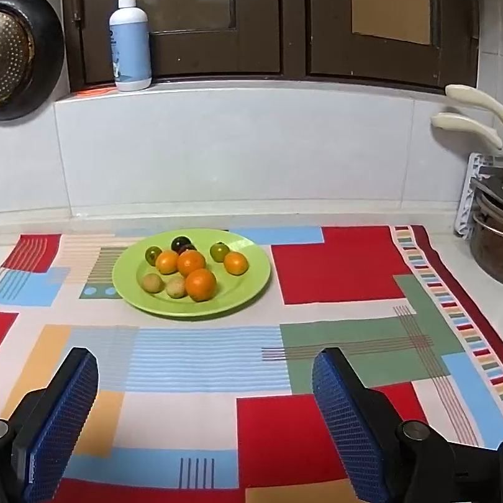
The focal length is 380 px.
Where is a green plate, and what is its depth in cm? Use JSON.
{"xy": [250, 285], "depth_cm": 49.2}
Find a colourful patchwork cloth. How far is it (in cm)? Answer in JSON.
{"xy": [200, 363], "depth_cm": 39.6}
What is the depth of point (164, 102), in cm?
54.8
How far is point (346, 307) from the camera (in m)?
0.467
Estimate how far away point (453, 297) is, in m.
0.465
